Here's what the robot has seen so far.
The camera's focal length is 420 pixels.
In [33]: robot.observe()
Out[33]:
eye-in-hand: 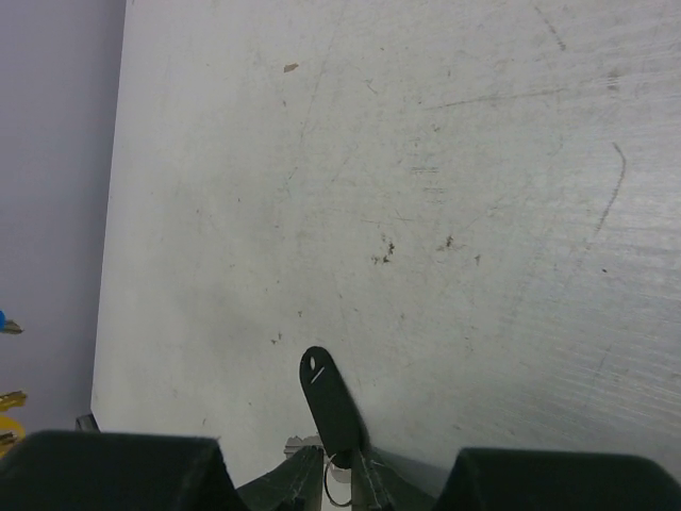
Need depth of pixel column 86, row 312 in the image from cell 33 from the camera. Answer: Around 54.3 cm.
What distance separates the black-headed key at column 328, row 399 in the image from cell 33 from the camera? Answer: Around 15.4 cm.
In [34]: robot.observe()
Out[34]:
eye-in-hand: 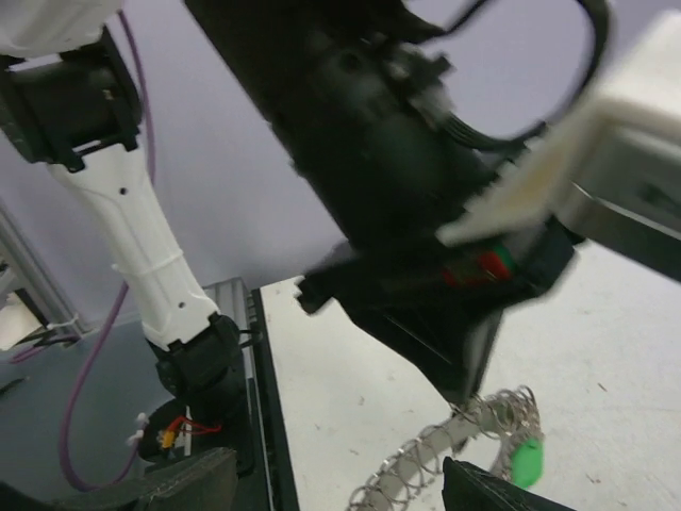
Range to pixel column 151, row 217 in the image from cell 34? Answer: Around 37.0 cm.
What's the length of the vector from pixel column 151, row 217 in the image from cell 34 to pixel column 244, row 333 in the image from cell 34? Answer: Around 27.3 cm.
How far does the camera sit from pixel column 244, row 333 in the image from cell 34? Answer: Around 59.9 cm.
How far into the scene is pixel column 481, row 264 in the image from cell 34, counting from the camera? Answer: Around 11.8 cm.
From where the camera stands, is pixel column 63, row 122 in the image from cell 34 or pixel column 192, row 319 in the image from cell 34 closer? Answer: Pixel column 63, row 122 in the image from cell 34.
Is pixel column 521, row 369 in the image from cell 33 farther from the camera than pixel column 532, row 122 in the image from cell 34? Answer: Nope.
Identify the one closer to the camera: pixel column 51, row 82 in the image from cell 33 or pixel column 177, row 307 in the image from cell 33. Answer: Pixel column 177, row 307 in the image from cell 33.
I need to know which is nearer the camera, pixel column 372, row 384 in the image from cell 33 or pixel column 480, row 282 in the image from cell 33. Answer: Pixel column 480, row 282 in the image from cell 33.
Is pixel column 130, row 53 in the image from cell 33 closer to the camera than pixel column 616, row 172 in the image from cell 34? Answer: Nope.
